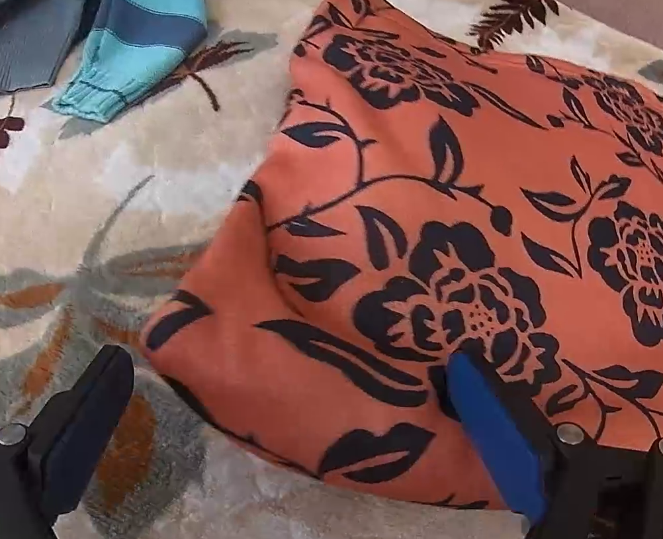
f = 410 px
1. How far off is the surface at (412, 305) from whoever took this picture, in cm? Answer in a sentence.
The estimated depth of the surface at (412, 305) from the camera is 12.7 centimetres.
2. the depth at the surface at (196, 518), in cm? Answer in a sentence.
The surface at (196, 518) appears at a camera distance of 11.4 centimetres.
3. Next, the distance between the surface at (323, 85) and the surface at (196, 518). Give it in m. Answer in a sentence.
The 3D distance between the surface at (323, 85) and the surface at (196, 518) comes to 0.176 metres.
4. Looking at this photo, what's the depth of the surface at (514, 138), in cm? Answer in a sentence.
Looking through the camera, the surface at (514, 138) is about 16.4 centimetres away.
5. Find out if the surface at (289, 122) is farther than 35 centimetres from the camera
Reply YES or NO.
NO
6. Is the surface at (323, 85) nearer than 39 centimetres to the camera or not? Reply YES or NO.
YES
